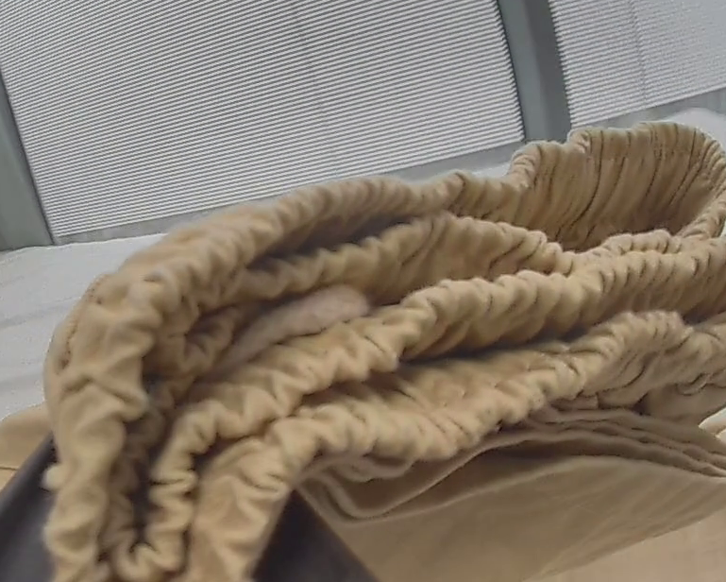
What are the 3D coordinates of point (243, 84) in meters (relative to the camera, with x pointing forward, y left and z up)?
(1.113, 0.270, 0.498)

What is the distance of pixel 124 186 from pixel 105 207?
0.302 feet

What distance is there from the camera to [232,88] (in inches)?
43.88

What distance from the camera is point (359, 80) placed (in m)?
1.13

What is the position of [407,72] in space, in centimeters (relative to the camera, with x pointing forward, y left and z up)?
(113.1, -12.9, 49.7)

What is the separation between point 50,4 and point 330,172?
2.960 feet

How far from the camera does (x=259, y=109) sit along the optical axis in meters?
1.14

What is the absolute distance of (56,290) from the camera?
0.87 metres

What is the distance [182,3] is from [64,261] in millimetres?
719

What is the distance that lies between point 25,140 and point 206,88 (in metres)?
0.59

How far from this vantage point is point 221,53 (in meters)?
1.08

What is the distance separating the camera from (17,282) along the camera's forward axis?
92.4 cm

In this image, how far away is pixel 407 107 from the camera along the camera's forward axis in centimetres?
116.4

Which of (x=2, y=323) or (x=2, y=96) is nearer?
(x=2, y=323)

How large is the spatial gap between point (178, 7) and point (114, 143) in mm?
412

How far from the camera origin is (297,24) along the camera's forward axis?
1062 millimetres

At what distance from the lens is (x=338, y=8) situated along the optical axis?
1055 millimetres

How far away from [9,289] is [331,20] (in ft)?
3.23

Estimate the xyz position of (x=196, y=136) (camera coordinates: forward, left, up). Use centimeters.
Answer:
(115.9, 40.6, 38.6)
